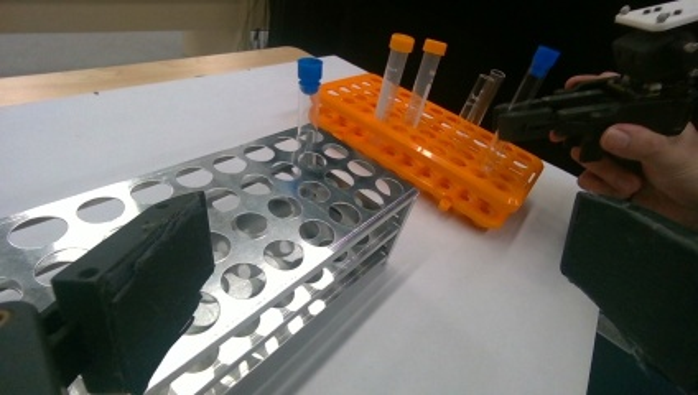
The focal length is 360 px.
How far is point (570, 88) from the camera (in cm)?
32.6
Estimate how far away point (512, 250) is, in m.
0.333
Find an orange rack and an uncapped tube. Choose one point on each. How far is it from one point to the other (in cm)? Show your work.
Orange rack: pixel (428, 148), depth ≈ 34.4 cm
Uncapped tube: pixel (481, 91), depth ≈ 35.0 cm
Gap in the image plane ≈ 7.8 cm
Depth gap = 35.0 - 34.4 = 0.6 cm
Total distance = √(gap in the image plane² + depth gap²) = √(7.8² + 0.6²) = 7.8 cm
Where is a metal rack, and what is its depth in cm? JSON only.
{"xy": [272, 204], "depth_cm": 19.5}
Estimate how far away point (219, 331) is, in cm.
13.5
